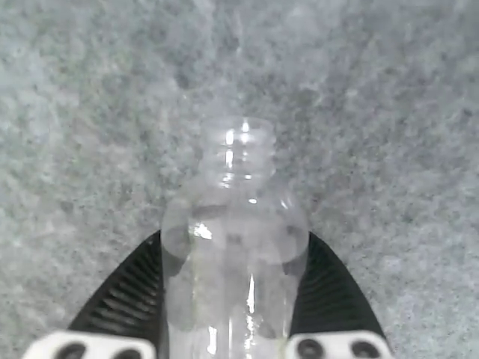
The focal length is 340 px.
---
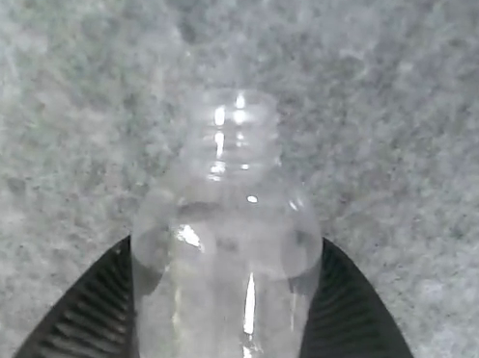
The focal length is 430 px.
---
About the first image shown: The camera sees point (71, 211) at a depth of 11.6 centimeters.
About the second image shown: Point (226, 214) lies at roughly 10.8 centimeters from the camera.
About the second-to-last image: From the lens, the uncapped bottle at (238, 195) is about 10.7 centimeters away.
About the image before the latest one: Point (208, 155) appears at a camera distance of 10.7 centimeters.
